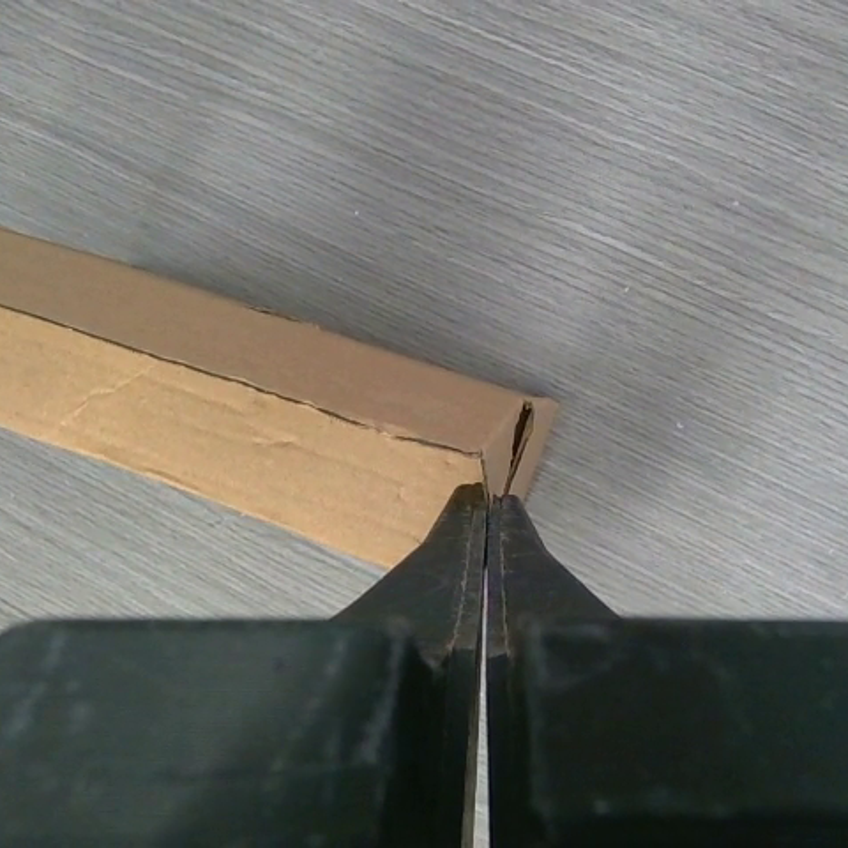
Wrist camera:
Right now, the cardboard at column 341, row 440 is 4.1 cm from the gripper tips.
